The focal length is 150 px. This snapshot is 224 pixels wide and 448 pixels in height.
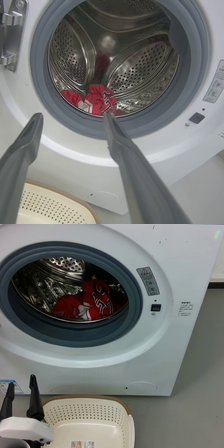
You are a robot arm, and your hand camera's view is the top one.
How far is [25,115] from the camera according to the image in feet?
1.190

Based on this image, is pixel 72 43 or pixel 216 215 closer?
pixel 72 43

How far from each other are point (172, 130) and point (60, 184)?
0.394m

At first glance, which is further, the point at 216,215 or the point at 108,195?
the point at 216,215

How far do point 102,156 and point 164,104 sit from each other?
213 millimetres

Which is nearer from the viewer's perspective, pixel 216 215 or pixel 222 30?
pixel 222 30

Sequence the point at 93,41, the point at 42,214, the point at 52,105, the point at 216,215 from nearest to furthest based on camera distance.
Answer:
the point at 52,105 < the point at 42,214 < the point at 93,41 < the point at 216,215

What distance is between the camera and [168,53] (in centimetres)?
69.3

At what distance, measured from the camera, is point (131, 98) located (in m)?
0.762

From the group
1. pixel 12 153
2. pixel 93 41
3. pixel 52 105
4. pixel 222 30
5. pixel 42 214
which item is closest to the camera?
pixel 12 153

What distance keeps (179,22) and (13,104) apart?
0.380 m

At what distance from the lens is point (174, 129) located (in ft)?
1.289

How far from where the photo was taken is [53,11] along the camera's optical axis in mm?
245

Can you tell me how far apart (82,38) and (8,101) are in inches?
16.53

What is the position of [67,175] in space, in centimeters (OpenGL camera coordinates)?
(-14.1, -20.7, -47.8)

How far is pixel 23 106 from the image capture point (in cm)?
35.0

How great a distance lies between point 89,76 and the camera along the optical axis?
71.3cm

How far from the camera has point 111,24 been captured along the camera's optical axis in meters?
0.595

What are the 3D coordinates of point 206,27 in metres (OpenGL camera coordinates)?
(0.149, 0.137, -0.273)

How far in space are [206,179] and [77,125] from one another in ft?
3.548

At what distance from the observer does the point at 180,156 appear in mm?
410

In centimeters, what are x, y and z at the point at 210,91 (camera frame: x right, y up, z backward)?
(18.6, 4.0, -33.9)

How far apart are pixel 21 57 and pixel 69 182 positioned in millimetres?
416
